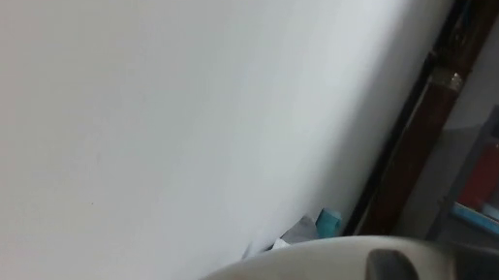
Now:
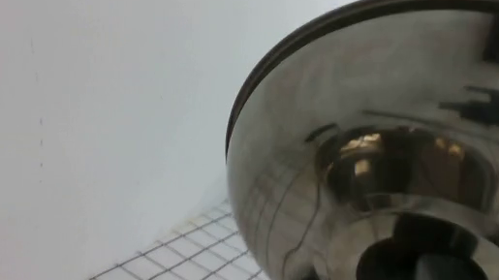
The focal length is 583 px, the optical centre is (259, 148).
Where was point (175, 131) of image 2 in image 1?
[103, 237]
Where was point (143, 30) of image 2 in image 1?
[76, 128]
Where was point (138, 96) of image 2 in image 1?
[62, 196]
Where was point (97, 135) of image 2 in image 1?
[9, 235]
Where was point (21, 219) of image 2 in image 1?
out of view
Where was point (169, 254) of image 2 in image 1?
out of view
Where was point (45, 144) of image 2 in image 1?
out of view
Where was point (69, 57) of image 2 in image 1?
out of view
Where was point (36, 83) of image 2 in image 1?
out of view
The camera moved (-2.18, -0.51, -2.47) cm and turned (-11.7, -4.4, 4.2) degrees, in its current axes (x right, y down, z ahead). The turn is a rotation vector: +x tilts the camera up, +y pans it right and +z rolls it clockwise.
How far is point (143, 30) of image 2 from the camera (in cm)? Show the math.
Match in image 1: (76, 128)
Lens distortion: small
With the camera's turn undone = (76, 128) rotated by (11.7, 4.4, -4.2) degrees = (115, 20)
Disparity in x = 115 - 143 = -28 px
Pixels from centre = 115 - 259 = -144 px
Depth = (focal length * move right - pixels from centre * move ahead) / disparity = (583 * (-2.18) - (-144) * (-2.47)) / (-28) = (-1270.94 - 355.68) / (-28) = -1626.62 / (-28) = 58.1 cm
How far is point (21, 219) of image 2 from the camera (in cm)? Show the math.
Match in image 1: out of view, so can't triangulate
Depth by eye ~ 54.0 cm
